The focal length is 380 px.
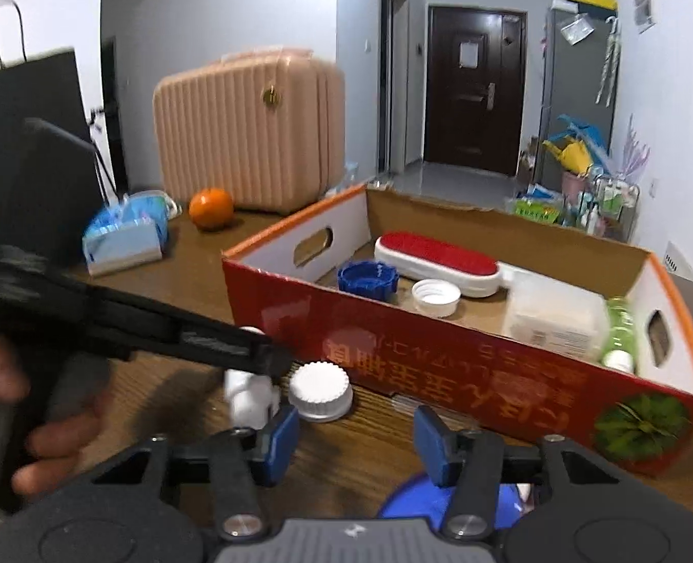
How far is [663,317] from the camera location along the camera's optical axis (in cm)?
22.8

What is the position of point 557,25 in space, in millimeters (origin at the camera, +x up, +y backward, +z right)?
(1924, -1993, 1490)

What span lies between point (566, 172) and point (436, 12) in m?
2.946

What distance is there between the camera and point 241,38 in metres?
2.608

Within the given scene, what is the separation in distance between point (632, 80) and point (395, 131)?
254.1 cm

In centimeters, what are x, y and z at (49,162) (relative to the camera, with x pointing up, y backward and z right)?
(17.9, -39.5, -41.2)

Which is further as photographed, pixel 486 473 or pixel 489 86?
pixel 489 86

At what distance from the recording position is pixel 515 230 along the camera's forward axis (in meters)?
0.362

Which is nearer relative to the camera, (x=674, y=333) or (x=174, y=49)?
(x=674, y=333)

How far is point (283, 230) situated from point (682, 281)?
55.3cm

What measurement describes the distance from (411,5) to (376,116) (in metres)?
1.641

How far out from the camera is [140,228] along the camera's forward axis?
0.416m

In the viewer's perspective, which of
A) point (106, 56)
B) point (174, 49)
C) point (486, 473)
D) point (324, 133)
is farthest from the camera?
point (106, 56)

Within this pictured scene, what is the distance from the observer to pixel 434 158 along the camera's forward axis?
15.140 ft

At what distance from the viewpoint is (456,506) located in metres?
0.063

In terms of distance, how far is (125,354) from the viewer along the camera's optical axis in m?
0.143

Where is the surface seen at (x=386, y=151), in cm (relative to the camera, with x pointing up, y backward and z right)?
(133.7, -372.4, 40.0)

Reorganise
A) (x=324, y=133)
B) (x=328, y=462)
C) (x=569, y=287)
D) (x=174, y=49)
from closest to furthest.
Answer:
(x=328, y=462)
(x=569, y=287)
(x=324, y=133)
(x=174, y=49)

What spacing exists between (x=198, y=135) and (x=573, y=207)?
2259mm

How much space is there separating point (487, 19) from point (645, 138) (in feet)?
10.343

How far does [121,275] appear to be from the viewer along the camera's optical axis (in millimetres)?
411

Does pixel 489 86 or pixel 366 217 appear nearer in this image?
pixel 366 217

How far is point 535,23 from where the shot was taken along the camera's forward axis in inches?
128.22
